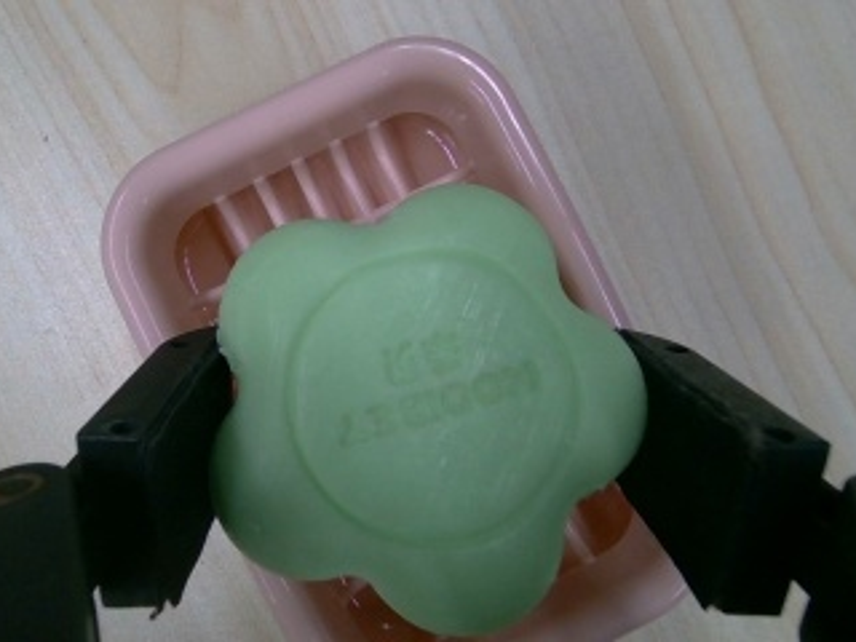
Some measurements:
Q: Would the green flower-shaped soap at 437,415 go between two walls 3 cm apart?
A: No.
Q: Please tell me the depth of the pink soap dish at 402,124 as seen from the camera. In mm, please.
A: 115
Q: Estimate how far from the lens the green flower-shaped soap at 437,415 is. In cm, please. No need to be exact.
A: 7
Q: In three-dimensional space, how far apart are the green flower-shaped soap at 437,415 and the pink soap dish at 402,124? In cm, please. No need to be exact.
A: 7
